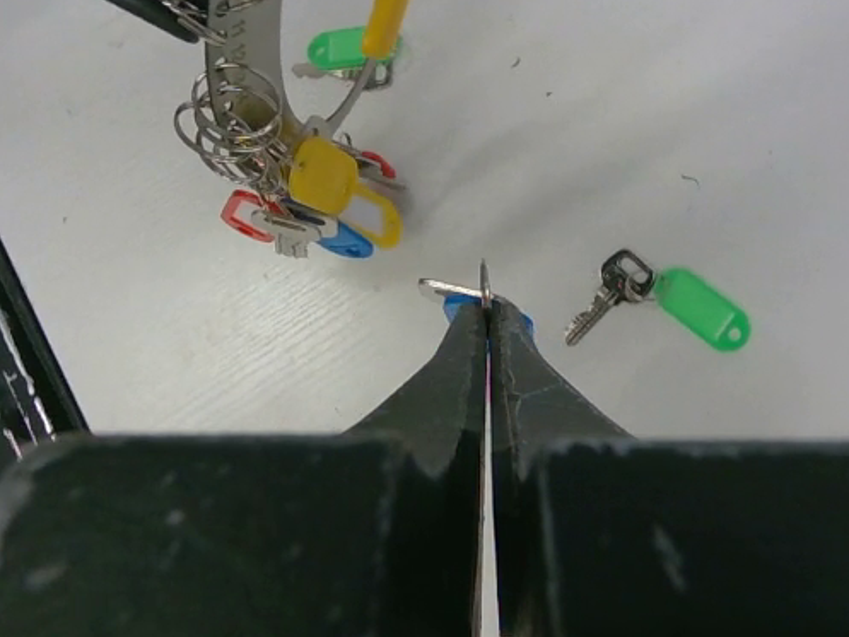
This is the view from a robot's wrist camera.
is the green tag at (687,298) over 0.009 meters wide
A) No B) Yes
B
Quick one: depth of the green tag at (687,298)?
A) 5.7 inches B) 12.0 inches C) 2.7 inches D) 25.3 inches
B
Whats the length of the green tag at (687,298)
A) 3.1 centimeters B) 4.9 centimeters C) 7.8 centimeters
B
